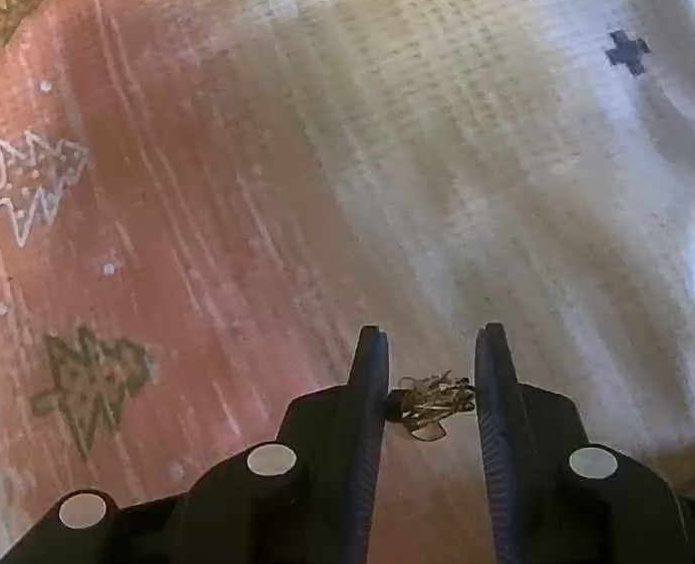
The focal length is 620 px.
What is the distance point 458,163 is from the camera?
16.7 cm

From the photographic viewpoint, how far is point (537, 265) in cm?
16.2

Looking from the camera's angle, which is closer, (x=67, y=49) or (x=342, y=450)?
(x=342, y=450)

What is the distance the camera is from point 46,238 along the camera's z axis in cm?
17.3

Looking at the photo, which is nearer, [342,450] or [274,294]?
[342,450]

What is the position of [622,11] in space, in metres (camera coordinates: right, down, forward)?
(0.087, -0.086, 0.169)

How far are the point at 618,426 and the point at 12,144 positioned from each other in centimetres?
20.3

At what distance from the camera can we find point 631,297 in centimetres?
15.9

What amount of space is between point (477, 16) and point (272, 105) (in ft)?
0.224

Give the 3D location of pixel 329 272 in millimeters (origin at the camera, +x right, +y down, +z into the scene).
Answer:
(-5, -2, 167)

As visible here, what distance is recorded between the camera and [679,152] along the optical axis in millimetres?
162

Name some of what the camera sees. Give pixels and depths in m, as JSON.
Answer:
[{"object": "striped cloth", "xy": [240, 58], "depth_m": 0.177}]

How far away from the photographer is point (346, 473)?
82 millimetres

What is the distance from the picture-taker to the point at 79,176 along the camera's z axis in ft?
0.576

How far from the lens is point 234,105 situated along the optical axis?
0.175 meters

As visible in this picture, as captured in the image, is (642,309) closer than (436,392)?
No

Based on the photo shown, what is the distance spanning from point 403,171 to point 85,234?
0.315ft

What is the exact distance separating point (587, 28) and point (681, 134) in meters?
0.045
